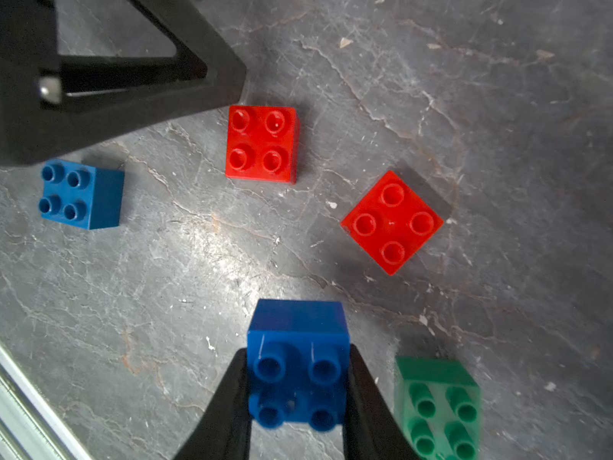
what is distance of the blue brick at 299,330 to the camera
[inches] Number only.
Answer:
3.2
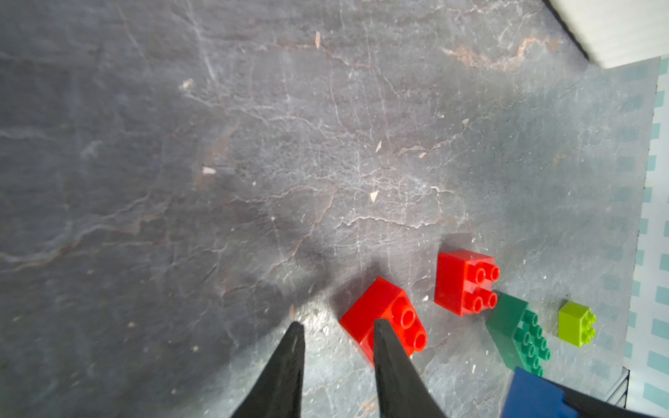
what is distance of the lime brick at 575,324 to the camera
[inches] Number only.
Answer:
10.0
